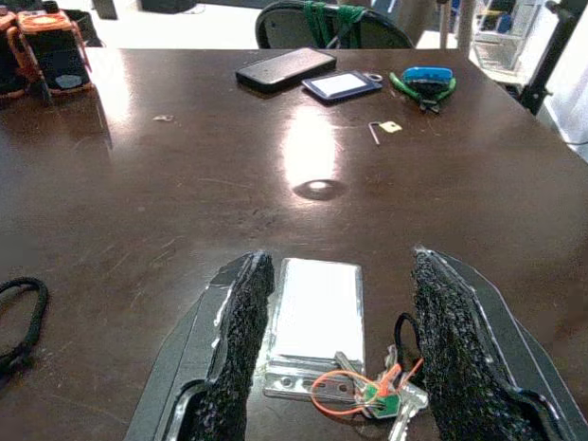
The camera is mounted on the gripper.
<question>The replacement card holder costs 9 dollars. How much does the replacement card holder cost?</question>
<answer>It costs 9 dollars.</answer>
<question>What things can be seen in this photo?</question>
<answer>A dark table holds a clear card holder, keys with an orange loop, a black case, a blue-edged card holder, a blue and green item, a black cord and orange and black devices.</answer>
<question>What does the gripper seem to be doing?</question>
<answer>It seems to be reaching to pick up the clear card holder or the keys by it.</answer>
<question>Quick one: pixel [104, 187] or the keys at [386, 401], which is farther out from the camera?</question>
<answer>Pixel [104, 187].</answer>
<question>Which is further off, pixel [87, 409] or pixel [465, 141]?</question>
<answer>Pixel [465, 141].</answer>
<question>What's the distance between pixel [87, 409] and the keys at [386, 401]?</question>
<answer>16.9 cm.</answer>
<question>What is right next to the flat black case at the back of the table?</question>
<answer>A blue-edged card holder</answer>
